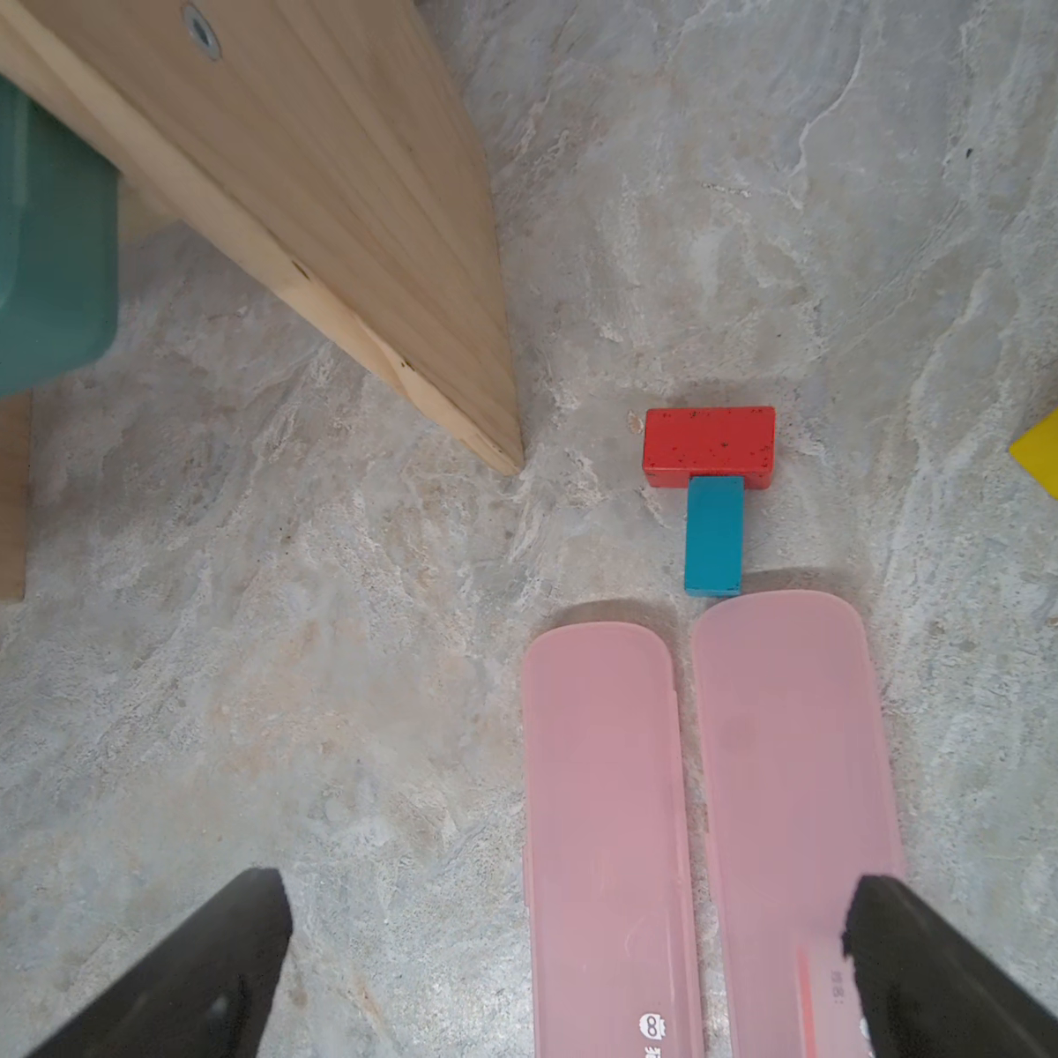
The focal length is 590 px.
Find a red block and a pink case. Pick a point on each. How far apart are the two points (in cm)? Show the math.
Red block: at (698, 443), depth ~ 27.5 cm
Pink case: at (616, 994), depth ~ 27.7 cm
Difference across the image ~ 24.2 cm
Depth difference = 27.7 - 27.5 = 0.2 cm
Total distance = sqrt(difference across the image**2 + depth difference**2) = sqrt(24.2**2 + 0.2**2) = 24.2 cm
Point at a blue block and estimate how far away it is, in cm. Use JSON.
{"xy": [716, 494], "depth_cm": 27.5}
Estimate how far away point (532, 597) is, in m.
0.319
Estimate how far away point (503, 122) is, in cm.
36.6
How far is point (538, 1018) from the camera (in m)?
0.285
